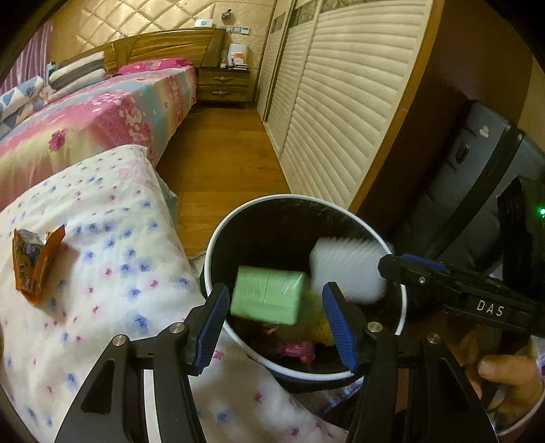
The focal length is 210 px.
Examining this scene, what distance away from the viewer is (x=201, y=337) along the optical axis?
0.071m

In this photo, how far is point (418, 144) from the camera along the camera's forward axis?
34.9 centimetres

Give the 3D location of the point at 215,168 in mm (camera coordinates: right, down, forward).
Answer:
(-324, -357, 1068)

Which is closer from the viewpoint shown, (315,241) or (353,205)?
(315,241)

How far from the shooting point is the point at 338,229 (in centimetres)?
25.6

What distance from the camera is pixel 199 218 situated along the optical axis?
2.668ft

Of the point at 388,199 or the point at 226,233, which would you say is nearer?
the point at 226,233

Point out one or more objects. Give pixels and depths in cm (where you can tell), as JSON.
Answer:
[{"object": "bed", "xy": [102, 239], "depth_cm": 13.4}, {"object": "orange wrapper", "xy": [35, 259]}, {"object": "bin", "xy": [238, 218], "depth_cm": 20.8}, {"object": "blurred green carton", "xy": [267, 298]}]

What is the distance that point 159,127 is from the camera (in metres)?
0.748

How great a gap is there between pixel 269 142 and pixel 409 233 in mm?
1215

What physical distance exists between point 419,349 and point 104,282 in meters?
0.190

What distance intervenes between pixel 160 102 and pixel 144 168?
0.849m

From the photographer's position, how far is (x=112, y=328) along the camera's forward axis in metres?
0.094

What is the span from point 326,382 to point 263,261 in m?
0.169

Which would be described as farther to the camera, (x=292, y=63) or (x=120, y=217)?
(x=292, y=63)

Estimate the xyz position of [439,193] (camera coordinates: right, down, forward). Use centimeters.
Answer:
(38.4, -9.6, 37.6)

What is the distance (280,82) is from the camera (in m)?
1.267

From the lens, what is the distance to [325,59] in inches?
24.13
